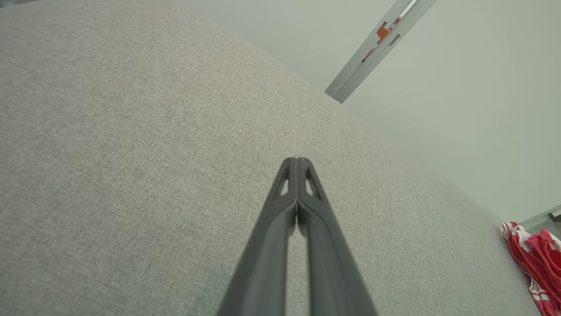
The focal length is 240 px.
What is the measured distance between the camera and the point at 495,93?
2.110 ft

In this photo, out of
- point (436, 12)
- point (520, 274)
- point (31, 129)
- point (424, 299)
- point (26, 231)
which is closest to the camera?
point (26, 231)

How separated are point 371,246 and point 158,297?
190 mm

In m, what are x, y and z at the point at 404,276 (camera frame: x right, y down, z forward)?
(0.127, 0.121, 0.237)

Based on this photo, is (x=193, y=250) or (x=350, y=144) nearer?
(x=193, y=250)

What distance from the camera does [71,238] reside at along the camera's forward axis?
0.433 ft

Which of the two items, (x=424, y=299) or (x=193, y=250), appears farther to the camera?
(x=424, y=299)

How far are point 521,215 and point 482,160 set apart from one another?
376mm

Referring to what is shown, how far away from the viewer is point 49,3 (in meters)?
0.245

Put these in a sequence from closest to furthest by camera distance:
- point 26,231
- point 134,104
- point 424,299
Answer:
point 26,231
point 134,104
point 424,299

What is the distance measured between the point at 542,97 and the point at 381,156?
67.1 centimetres

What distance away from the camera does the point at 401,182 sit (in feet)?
1.140

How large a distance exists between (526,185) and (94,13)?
1268 millimetres

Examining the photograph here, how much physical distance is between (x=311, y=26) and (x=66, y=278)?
70.2 cm

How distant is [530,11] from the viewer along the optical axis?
1.678 ft

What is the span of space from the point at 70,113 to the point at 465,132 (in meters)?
0.942

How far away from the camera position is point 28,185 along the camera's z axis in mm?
134

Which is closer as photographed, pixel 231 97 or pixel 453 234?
pixel 231 97

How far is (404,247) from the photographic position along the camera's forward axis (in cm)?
26.1

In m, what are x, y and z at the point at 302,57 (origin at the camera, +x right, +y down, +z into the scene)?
(0.067, -0.301, 0.702)

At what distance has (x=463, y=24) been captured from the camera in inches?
22.06

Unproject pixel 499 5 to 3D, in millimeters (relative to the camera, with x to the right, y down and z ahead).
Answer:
(531, -369, 518)

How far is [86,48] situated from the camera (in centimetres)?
21.4
